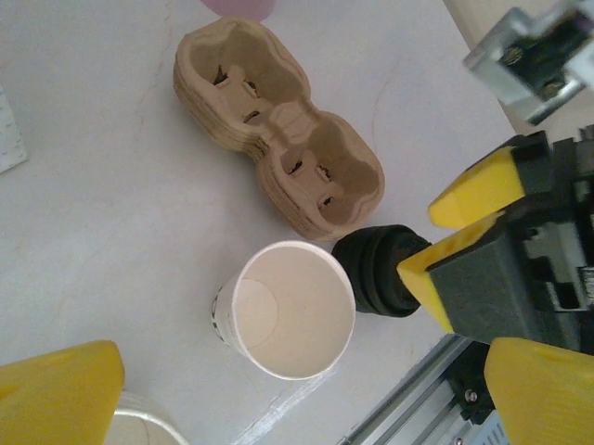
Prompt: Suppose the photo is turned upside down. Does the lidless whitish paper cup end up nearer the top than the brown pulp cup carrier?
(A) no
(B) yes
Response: B

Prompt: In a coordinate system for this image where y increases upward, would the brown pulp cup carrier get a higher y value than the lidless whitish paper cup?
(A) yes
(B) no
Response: A

